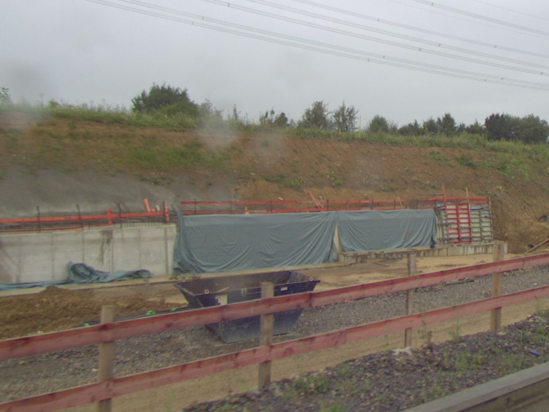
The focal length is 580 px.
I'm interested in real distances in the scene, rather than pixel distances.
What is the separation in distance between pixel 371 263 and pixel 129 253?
13007mm

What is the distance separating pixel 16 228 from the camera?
2847 cm

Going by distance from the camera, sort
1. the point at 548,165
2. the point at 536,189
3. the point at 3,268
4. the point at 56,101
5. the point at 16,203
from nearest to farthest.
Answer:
1. the point at 3,268
2. the point at 16,203
3. the point at 56,101
4. the point at 536,189
5. the point at 548,165

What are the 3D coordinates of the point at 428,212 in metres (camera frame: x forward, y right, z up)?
(39.80, 10.90, -0.49)

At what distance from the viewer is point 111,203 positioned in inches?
1242

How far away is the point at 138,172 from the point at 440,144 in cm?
3064

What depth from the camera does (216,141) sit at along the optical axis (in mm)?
39676

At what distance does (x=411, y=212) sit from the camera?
3900 cm

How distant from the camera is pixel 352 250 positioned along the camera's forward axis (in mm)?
35373

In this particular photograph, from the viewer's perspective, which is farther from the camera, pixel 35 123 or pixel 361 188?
pixel 361 188

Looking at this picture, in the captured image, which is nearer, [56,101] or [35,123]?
[35,123]

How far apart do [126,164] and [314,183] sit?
12057 mm

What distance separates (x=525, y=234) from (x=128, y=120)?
101 feet

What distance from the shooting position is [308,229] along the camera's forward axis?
113 ft

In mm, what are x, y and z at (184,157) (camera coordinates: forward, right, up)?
(36811, -5457, 2938)

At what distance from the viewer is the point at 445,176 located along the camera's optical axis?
4741cm

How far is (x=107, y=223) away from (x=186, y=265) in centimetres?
445

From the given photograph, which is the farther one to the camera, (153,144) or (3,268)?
(153,144)

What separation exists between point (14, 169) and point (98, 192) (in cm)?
413

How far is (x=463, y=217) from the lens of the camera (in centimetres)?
4159

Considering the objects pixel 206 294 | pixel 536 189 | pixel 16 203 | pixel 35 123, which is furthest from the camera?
pixel 536 189

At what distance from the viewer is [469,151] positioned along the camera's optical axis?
53.2m

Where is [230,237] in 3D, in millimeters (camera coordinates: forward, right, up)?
(31970, -2262, -1623)
